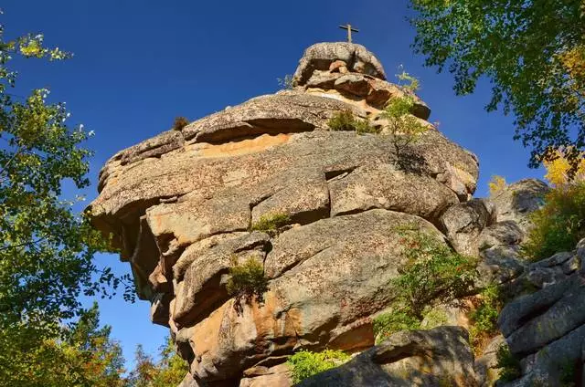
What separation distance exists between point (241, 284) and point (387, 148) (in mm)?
10420

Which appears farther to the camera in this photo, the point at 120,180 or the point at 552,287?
the point at 120,180

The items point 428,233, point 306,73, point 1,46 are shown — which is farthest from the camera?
point 306,73

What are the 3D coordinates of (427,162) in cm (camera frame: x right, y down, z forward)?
(669, -152, 2411)

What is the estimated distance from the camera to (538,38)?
1484 cm

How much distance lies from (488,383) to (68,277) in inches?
503

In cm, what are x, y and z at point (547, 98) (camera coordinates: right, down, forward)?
(912, -341, 1734)

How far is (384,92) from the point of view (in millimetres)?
32000

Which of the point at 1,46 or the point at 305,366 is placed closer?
the point at 1,46

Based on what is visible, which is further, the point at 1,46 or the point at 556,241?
the point at 556,241

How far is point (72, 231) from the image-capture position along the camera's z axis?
16062 mm

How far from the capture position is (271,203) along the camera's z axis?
22203 millimetres

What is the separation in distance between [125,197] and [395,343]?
52.7 feet

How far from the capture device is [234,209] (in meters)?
22.6

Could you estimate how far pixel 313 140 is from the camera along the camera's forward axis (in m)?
26.1

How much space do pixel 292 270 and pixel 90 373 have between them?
2282cm

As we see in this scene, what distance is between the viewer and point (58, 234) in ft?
52.9

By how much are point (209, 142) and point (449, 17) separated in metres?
14.2

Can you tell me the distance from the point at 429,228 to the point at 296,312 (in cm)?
684

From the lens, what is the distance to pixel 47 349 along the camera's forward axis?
15.3 meters

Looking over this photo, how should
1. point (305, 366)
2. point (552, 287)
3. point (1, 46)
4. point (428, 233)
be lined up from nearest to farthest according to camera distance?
point (552, 287) < point (1, 46) < point (305, 366) < point (428, 233)

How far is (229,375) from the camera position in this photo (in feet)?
63.1

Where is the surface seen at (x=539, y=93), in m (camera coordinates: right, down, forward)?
(8.74, -3.54, 17.17)
